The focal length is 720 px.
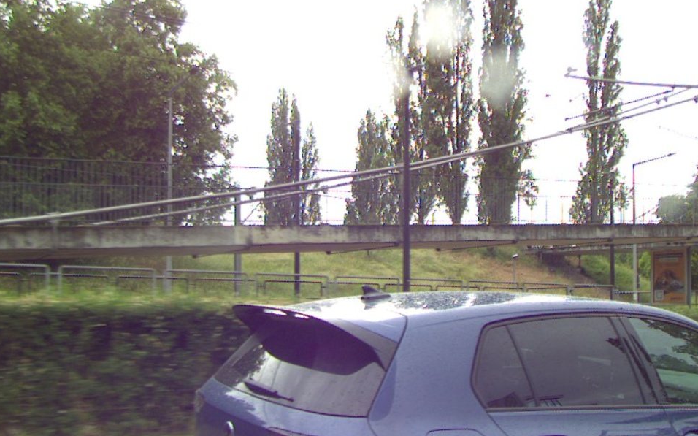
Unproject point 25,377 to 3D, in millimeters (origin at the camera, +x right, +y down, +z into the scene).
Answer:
(-2712, 1284, 5866)

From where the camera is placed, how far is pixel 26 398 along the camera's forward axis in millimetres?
5970

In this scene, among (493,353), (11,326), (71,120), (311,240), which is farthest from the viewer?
(71,120)

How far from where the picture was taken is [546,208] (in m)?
19.9

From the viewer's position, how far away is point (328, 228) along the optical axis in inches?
622

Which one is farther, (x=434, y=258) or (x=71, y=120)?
(x=434, y=258)

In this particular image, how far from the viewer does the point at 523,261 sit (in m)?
63.1

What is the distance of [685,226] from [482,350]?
2257 centimetres

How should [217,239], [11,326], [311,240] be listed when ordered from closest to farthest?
[11,326], [217,239], [311,240]

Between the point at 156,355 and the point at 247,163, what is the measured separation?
510 inches

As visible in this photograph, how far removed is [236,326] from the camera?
2.33 meters

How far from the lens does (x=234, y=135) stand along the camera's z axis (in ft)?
139

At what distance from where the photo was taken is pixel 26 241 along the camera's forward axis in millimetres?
12474

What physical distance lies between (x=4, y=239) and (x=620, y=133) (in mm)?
66215

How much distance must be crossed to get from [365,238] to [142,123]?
2224 cm

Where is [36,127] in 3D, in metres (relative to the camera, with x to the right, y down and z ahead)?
(-14.20, -3.92, 32.62)

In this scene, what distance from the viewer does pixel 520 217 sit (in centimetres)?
1908

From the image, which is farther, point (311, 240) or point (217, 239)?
point (311, 240)

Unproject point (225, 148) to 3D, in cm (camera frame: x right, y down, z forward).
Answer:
(-706, -373, 4139)

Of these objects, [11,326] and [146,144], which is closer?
[11,326]

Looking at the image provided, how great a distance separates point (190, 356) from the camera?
2234 mm

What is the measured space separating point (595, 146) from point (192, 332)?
71.5m

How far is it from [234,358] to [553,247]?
223ft
